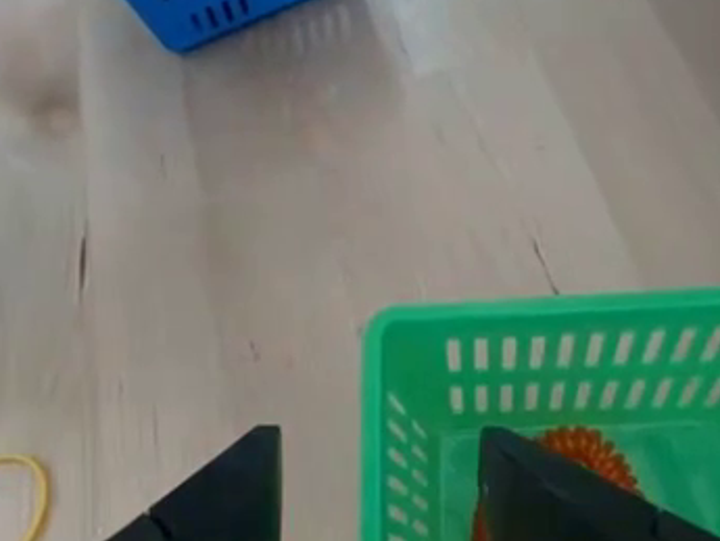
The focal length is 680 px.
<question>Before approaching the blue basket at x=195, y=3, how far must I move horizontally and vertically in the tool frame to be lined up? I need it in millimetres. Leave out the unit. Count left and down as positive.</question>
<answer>(+64, -87)</answer>
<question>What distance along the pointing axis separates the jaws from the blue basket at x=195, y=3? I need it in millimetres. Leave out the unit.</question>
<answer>210</answer>
